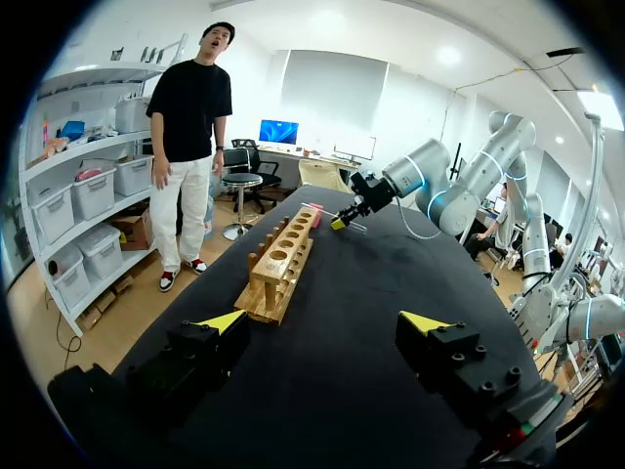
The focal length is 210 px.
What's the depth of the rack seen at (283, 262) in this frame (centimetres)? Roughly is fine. 25 centimetres
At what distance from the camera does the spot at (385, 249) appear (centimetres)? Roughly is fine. 52 centimetres
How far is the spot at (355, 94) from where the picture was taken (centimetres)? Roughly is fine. 234 centimetres
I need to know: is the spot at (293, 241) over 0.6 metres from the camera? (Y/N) N
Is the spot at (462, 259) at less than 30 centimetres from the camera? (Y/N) N
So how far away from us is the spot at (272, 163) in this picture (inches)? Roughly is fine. 98 inches
